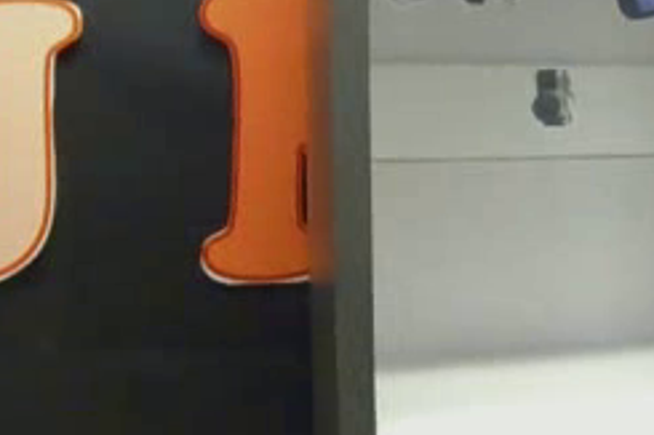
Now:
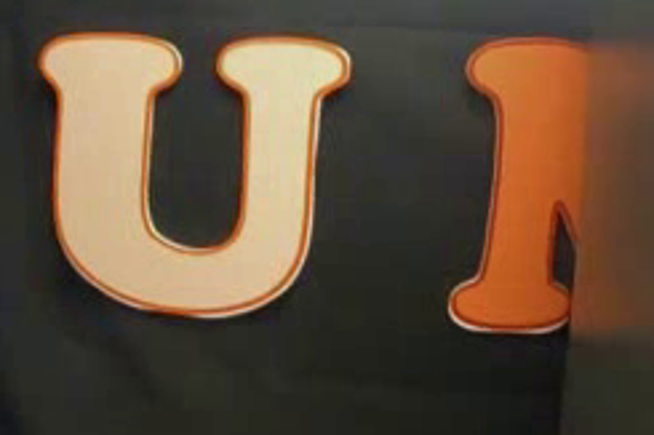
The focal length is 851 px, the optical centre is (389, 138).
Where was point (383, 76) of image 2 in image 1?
[117, 28]
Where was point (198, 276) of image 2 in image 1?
out of view
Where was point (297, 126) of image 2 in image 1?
[33, 86]
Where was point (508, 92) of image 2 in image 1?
[243, 35]
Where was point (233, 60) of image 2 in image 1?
out of view
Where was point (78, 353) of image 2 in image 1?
out of view
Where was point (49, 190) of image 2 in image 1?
out of view
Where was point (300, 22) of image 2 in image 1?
out of view
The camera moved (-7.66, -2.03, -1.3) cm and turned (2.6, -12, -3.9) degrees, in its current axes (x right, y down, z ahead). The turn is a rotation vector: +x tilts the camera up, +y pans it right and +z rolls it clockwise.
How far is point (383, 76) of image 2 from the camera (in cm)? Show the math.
Match in image 1: (117, 28)
Lens distortion: too large to triangulate
Depth: about 77.7 cm
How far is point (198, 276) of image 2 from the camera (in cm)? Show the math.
Match in image 1: out of view, so can't triangulate
Depth: about 78.5 cm
